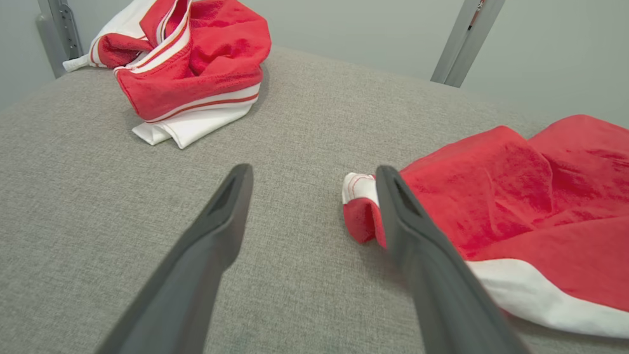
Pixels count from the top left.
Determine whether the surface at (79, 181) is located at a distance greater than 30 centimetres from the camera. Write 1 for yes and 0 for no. 0
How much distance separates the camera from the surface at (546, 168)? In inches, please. roughly 9.1 inches
